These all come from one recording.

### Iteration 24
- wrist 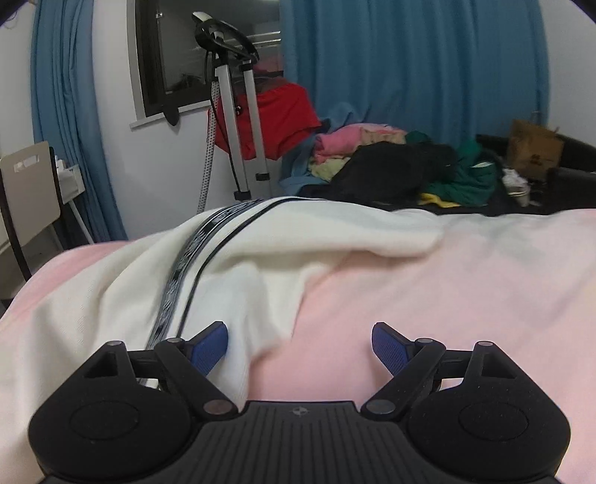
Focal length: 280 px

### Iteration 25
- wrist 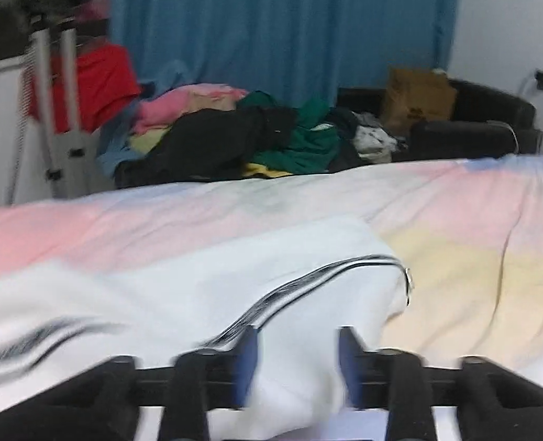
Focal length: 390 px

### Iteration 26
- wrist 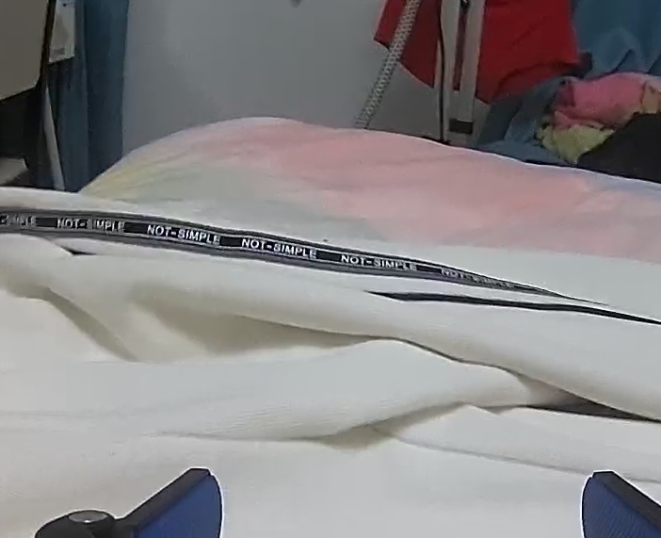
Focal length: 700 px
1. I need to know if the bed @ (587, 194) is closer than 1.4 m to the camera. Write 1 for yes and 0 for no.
1
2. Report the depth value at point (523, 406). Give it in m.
I'd say 0.344 m.
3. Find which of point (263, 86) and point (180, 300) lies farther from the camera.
Point (263, 86) is more distant.
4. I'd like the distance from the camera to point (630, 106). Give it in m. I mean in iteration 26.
Approximately 1.480 m.
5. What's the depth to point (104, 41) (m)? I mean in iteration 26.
1.985 m from the camera.
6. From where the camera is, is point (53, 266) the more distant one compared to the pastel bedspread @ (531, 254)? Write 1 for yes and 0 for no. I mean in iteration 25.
0
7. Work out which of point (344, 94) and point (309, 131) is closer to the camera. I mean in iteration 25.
Going with point (309, 131).
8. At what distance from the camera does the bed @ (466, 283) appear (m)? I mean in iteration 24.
That's 0.227 m.
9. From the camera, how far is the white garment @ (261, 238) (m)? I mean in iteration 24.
0.198 m.
